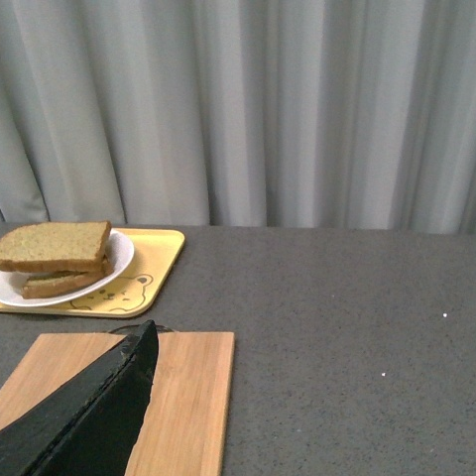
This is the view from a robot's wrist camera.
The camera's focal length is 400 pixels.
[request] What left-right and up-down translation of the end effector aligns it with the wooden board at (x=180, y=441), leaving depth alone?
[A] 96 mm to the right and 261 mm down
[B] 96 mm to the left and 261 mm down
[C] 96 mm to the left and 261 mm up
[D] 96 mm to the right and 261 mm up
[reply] [B]
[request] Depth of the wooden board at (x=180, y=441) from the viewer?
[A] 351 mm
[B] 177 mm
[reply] [A]
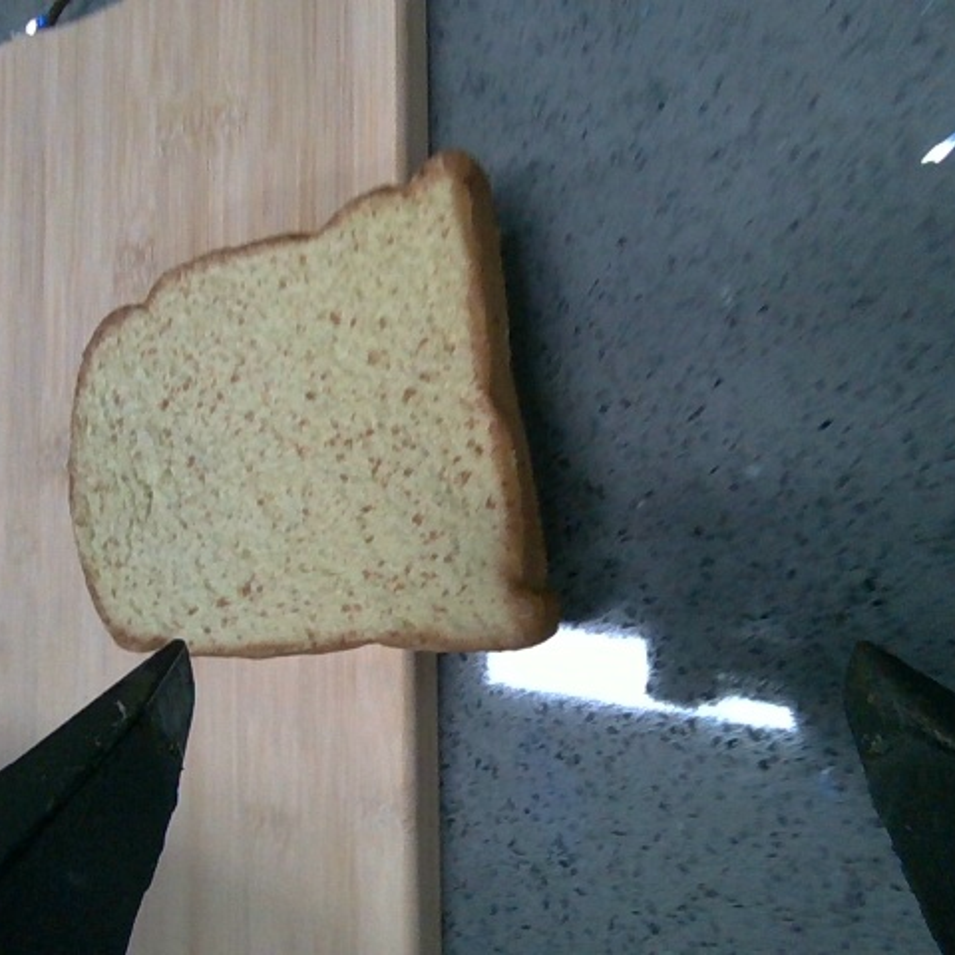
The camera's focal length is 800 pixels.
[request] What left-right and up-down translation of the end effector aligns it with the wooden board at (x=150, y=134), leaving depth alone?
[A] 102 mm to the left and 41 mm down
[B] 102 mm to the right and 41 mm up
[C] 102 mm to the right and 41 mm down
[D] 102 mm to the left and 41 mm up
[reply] [D]
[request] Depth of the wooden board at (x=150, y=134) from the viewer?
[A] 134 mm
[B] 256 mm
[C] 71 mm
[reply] [B]
